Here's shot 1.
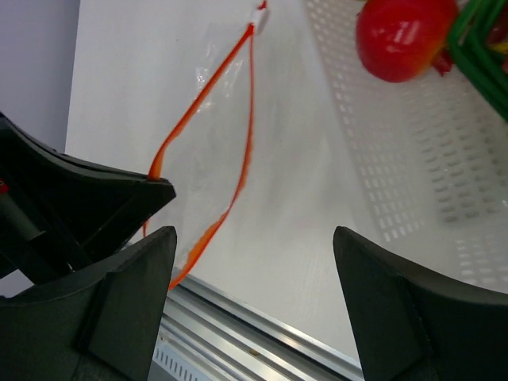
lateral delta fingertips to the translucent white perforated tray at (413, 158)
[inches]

right by 5.8 inches

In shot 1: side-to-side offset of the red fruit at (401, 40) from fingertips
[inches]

right by 4.4 inches

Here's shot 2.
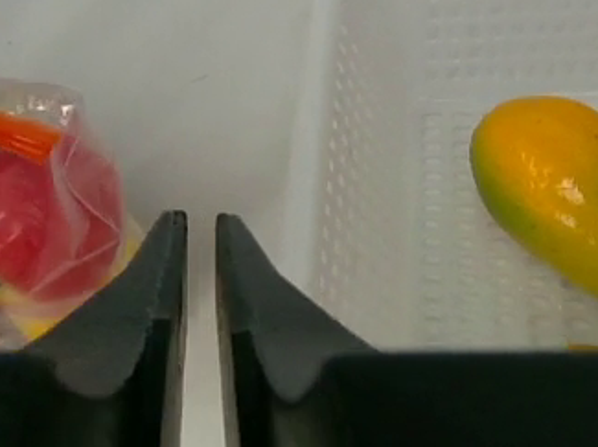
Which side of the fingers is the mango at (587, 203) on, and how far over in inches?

right by 6.2 inches

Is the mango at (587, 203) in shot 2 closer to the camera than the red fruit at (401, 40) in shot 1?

no

